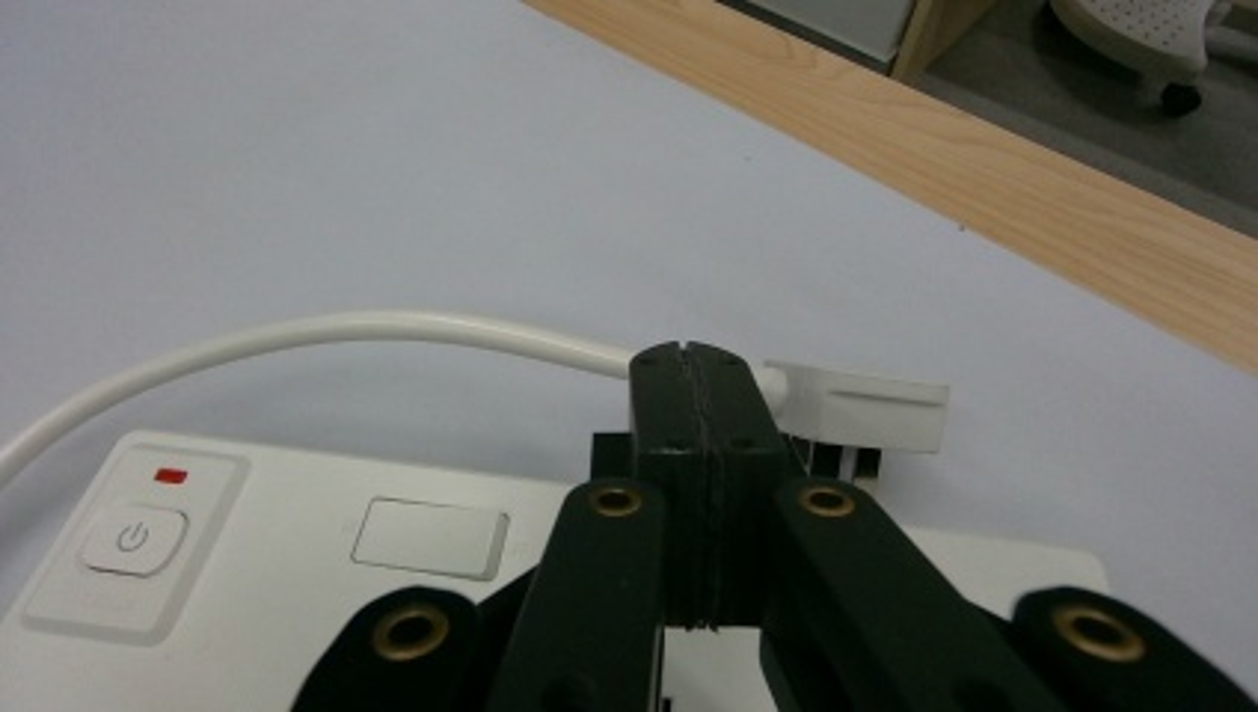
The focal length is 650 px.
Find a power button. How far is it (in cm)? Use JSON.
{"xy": [137, 532], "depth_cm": 12.9}
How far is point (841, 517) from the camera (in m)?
0.070
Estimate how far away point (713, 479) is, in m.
0.079
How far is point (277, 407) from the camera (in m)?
0.176
